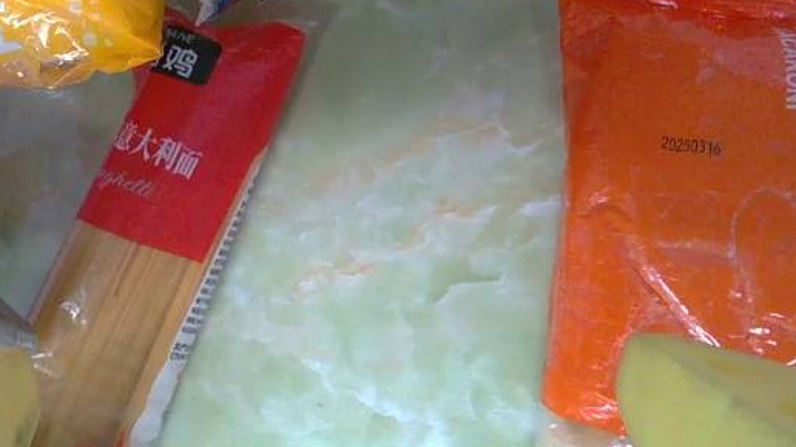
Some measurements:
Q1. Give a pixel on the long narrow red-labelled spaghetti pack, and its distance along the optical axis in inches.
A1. (181, 165), 10.0 inches

